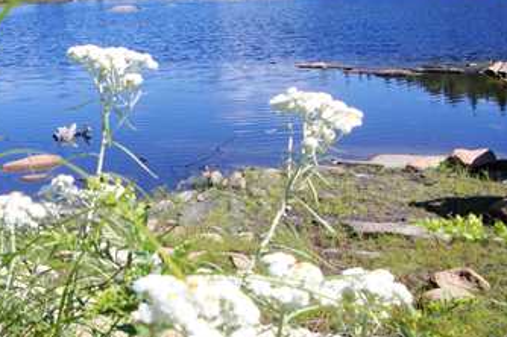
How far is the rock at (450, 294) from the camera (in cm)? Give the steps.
Edges: (420, 294), (474, 292)
True size ≈ 38.3 cm
Size in pixels = √((474 - 420)² + (294 - 292)²) = 54 px
Focal length ≈ 730 px
Distance = focal length × true size / size in pixels = 730 × 38.3 / 54 = 517.8 cm
